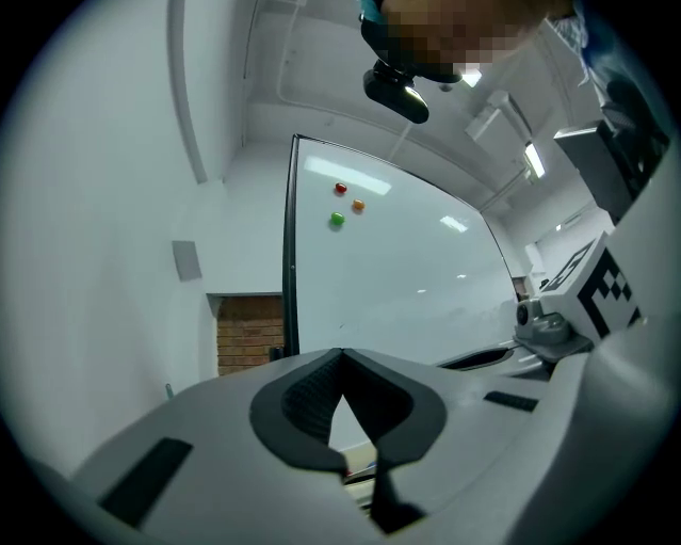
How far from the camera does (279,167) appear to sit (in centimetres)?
128.6

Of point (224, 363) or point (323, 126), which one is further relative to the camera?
point (323, 126)

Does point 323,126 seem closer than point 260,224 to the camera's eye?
No

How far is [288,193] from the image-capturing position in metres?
0.296

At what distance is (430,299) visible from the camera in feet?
1.066

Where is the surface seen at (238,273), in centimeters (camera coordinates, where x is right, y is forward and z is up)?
(-61.1, 86.9, -0.7)

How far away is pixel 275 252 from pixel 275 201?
450 millimetres

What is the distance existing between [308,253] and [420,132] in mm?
2355

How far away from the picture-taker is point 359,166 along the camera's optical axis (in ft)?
1.435

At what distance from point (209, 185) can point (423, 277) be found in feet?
4.271

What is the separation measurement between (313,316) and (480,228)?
0.959 m

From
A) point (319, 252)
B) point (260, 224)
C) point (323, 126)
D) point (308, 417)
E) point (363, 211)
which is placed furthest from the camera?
point (323, 126)

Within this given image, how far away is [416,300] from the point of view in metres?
0.309

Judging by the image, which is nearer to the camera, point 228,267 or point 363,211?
point 363,211

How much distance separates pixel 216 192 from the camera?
825mm

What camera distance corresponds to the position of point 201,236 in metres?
0.718

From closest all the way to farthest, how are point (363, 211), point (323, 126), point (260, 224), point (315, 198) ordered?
point (315, 198), point (363, 211), point (260, 224), point (323, 126)

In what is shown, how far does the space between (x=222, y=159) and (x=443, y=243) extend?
1569 millimetres

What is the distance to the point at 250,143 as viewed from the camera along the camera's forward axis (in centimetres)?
131.9

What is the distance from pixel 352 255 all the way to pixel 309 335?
157mm

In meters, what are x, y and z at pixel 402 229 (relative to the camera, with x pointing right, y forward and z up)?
(0.155, 0.381, 0.107)

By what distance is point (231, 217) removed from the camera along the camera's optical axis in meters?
0.966

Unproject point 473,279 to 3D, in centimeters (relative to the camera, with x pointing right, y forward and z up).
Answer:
(43.8, 44.2, -2.5)
